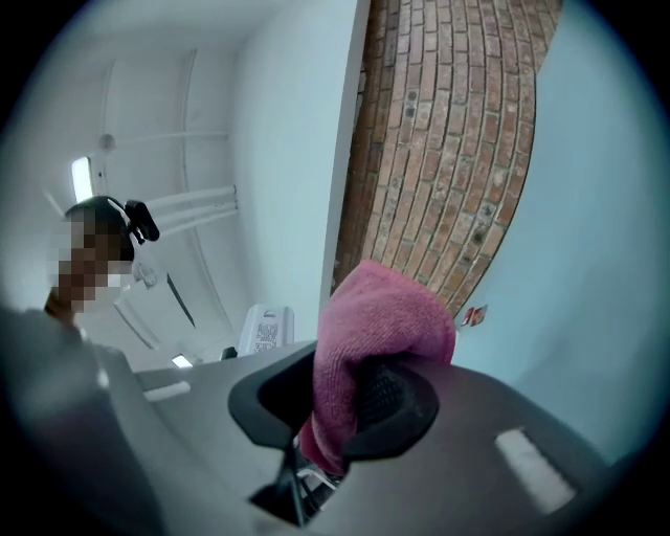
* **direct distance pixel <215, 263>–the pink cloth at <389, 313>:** 2.56 metres.
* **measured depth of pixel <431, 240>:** 0.55 metres.
